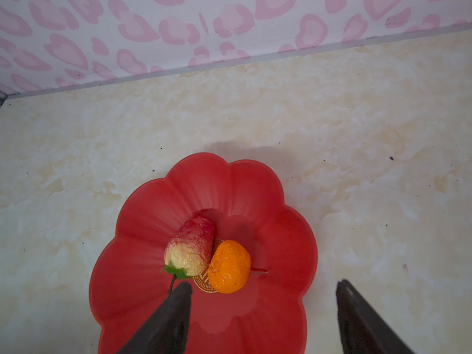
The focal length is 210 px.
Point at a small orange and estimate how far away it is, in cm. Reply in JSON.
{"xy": [229, 270], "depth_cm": 21.7}
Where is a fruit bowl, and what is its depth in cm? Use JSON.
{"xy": [249, 324], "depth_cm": 23.2}
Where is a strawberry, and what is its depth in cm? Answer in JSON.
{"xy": [189, 248], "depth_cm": 23.6}
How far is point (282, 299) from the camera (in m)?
0.218
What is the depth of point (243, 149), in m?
0.331
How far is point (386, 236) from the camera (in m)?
0.249
